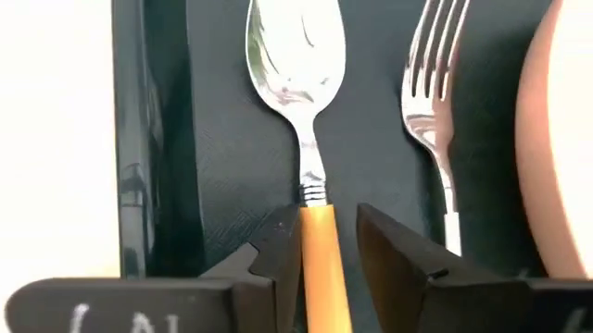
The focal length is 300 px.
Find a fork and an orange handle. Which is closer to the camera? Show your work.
Fork: at (427, 84), depth ≈ 13.4 cm
Orange handle: at (328, 313), depth ≈ 9.9 cm
Depths: 9.9 < 13.4
Closer: orange handle
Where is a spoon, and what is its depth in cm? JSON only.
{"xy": [295, 41], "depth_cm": 11.6}
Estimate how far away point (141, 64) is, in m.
0.112
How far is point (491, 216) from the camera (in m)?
0.136
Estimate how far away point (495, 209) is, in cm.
13.7
